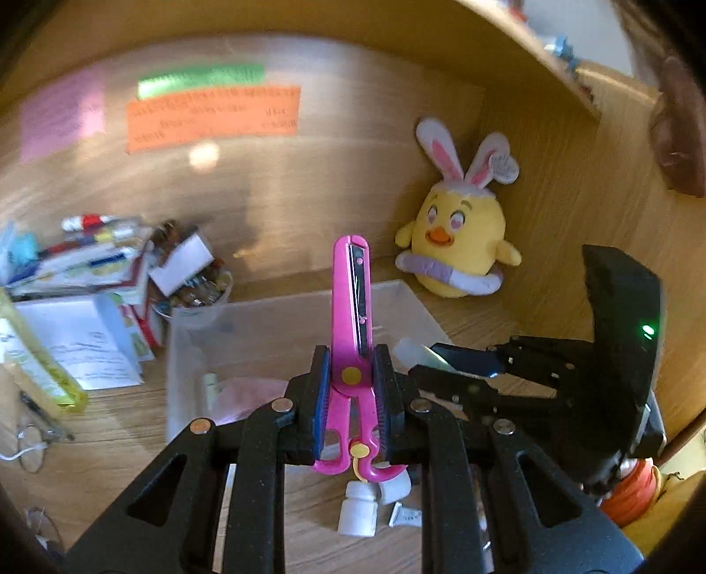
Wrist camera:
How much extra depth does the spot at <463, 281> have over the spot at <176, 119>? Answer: About 13.5 centimeters
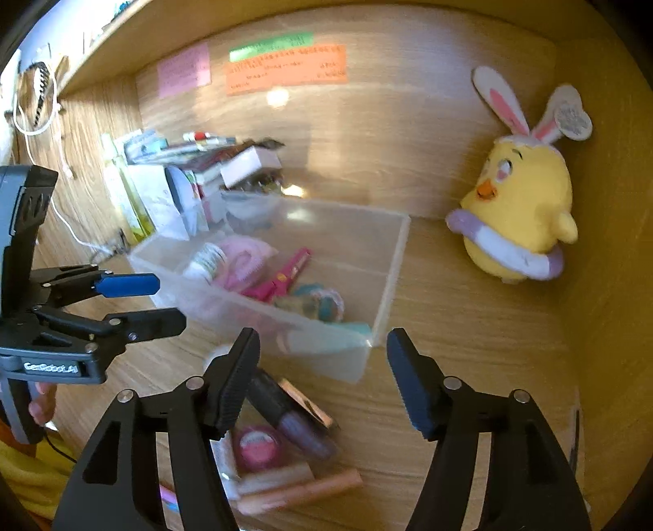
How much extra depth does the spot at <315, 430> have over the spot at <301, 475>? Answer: About 2.4 centimeters
